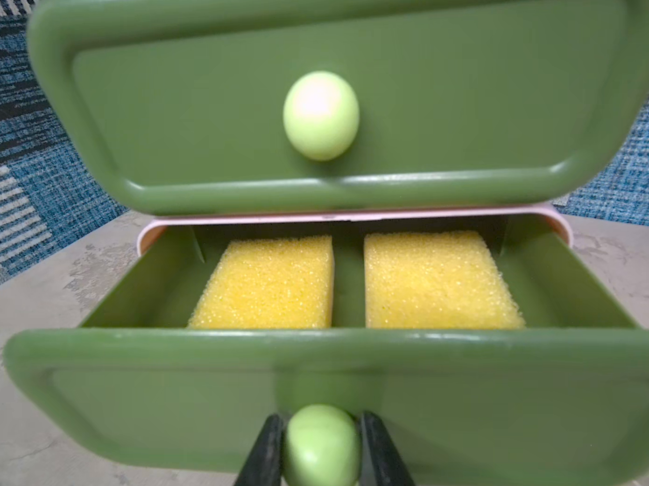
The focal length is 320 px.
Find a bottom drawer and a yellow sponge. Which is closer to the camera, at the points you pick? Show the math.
Bottom drawer: at (554, 407), depth ≈ 8.7 cm
Yellow sponge: at (436, 284), depth ≈ 15.5 cm
Depths: 8.7 < 15.5
Closer to the camera: bottom drawer
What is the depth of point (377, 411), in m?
0.095
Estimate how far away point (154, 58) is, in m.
0.104
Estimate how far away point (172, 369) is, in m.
0.093
